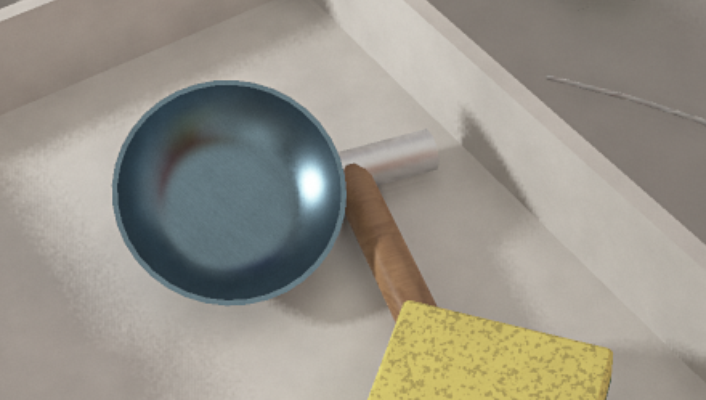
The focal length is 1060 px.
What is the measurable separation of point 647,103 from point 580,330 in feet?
0.630

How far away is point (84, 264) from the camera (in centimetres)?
62.2

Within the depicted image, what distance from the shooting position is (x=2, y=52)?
67.4 centimetres

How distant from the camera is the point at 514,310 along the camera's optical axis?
0.600m

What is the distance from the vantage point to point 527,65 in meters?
0.739

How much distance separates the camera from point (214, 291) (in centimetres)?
58.4

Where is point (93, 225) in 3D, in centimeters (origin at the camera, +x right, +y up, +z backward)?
(-15.9, -1.6, -64.2)

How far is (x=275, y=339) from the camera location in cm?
58.7

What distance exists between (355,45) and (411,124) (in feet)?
0.285

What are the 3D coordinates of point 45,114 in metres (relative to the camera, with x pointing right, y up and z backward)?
(-0.208, 0.058, -0.705)

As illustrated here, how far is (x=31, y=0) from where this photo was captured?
67.1 centimetres

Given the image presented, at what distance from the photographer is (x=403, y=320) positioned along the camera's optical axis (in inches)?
21.04

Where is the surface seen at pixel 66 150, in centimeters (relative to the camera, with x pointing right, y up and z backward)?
(-18.7, 3.3, -68.4)

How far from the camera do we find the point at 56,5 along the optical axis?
0.675 m
